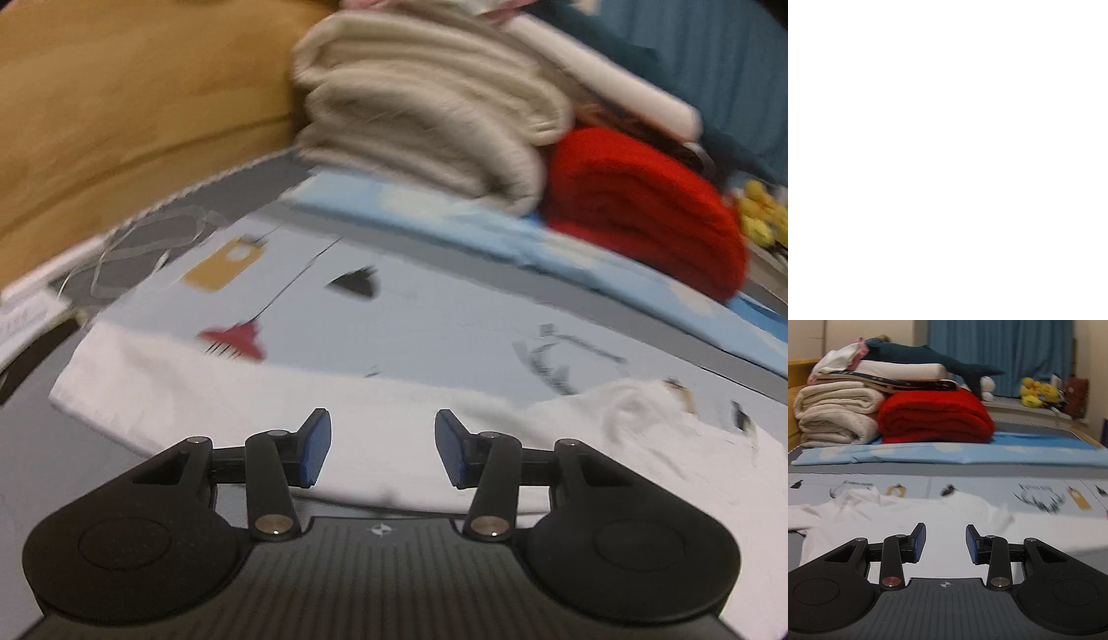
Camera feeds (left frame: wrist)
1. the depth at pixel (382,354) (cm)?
Around 35.9 cm
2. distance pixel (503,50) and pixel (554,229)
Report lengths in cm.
Around 39.2 cm
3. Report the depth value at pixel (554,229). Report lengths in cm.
Around 66.9 cm
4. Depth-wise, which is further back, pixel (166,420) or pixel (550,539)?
Pixel (166,420)
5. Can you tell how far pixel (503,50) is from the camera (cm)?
Around 54.8 cm
